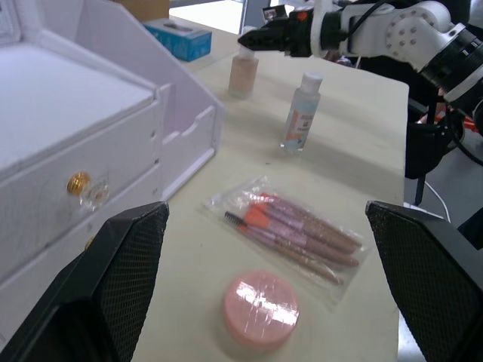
[request] If the gold knob were pushed straight away from the bottle located at <306, 99>, which way would it move from the camera's view, left or right?
[reply] Left
[request] In a left-right flipped copy of this picture, which side would the gold knob be on relative to the bottle located at <306, 99>, left or right?
[reply] Right
[request] Which direction should the gold knob be pushed, toward the camera or away from the camera, so it ends up the same distance from the lens as the bottle located at <306, 99>?
[reply] Away from the camera
[request] When handing tools across in bottom-to-top image order, which of the bottle located at <306, 99> or the gold knob passes over last?
[reply] The bottle
[request] Is it false that the bottle located at <306, 99> is closer to the camera than the gold knob?
[reply] Yes
